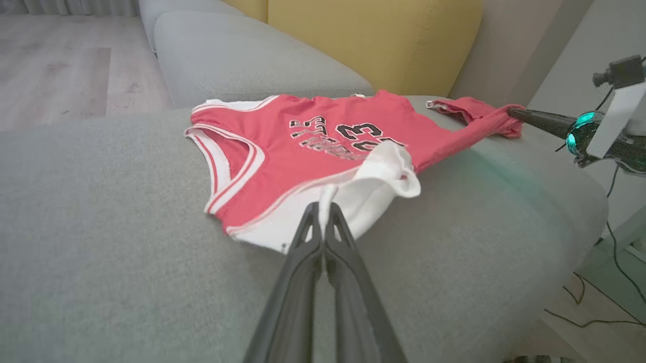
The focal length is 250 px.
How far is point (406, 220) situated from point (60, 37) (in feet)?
9.107

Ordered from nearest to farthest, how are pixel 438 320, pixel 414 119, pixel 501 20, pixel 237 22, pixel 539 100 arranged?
pixel 438 320 → pixel 414 119 → pixel 501 20 → pixel 539 100 → pixel 237 22

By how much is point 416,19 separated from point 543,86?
24.25 inches

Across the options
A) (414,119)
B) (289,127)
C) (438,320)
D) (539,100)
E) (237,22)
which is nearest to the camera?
(438,320)

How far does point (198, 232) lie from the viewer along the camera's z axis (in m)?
0.215

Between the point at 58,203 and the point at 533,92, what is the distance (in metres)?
1.319

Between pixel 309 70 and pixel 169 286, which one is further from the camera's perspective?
pixel 309 70

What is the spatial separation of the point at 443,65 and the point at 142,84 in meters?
1.460

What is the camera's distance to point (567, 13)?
0.682 meters

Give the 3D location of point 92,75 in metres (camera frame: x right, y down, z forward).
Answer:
(-1.265, -0.644, 1.287)

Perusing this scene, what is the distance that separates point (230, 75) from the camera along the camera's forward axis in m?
0.606

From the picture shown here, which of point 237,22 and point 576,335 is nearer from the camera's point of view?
point 576,335

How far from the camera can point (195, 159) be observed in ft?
0.935

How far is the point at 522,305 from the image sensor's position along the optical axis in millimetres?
248

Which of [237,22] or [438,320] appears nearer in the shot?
[438,320]

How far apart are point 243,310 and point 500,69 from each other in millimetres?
1029

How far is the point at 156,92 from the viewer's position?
4.081 ft

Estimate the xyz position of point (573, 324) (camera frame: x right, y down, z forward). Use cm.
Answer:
(67.5, 35.7, 61.7)

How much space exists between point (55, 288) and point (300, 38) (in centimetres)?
131.6

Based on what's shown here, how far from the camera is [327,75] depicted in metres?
0.732

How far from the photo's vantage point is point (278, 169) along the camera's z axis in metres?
0.276

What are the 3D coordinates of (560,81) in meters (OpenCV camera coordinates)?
(0.872, -0.405, 0.853)

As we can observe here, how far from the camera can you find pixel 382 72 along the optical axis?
821 millimetres
